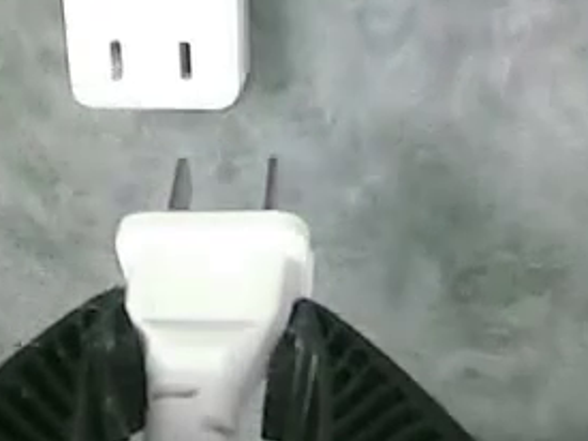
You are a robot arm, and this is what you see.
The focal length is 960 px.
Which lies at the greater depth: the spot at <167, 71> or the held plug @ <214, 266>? spot at <167, 71>
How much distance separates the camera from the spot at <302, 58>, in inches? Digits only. 7.3
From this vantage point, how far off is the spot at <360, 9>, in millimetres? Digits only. 179
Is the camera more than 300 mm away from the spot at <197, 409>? No
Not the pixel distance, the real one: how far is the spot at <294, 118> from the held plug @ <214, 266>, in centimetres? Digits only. 7.7
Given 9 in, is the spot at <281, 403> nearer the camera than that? Yes
